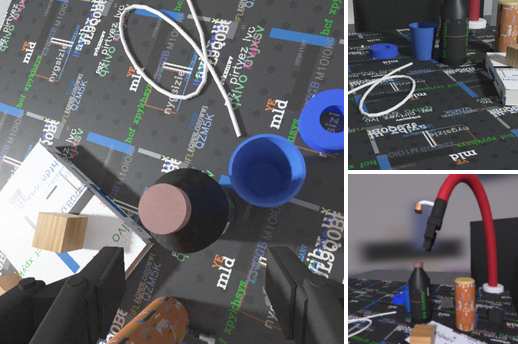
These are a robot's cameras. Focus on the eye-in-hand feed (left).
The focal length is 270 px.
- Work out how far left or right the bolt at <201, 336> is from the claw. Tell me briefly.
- About 9 mm right, I think.
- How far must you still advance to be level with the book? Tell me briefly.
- The book: 227 mm.
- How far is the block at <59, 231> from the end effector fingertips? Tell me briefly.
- I'd put it at 232 mm.
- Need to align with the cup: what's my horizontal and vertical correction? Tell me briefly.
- Shift it 86 mm right and 7 mm up.
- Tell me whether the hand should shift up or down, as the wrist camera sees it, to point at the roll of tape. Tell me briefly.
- Up, in its own frame.
